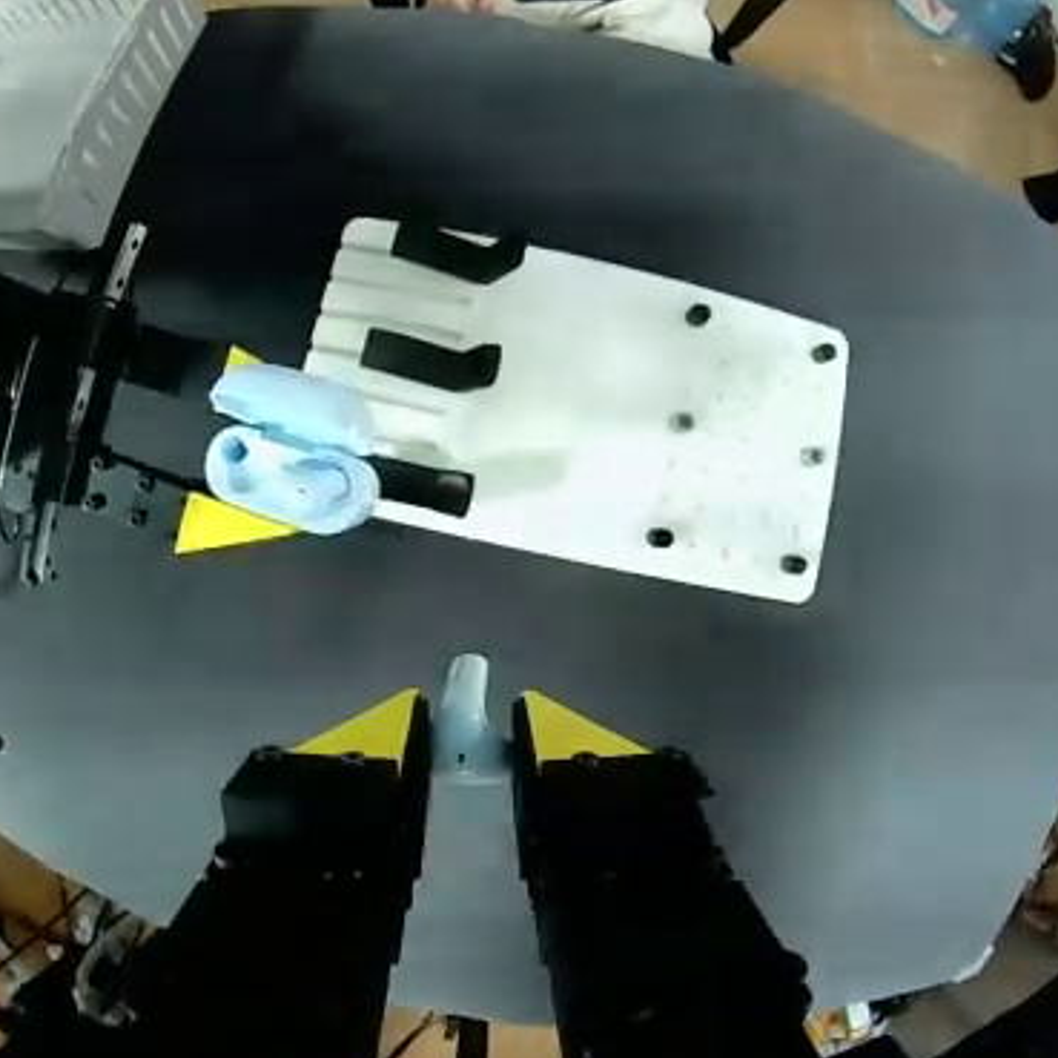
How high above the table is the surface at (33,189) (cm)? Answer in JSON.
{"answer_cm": 8.0}
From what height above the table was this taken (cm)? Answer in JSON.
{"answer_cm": 31.4}
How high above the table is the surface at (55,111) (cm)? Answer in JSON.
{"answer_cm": 8.1}
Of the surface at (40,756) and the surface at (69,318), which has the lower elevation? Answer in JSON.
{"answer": "surface at (40,756)"}
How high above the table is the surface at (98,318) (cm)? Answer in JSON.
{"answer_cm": 14.9}
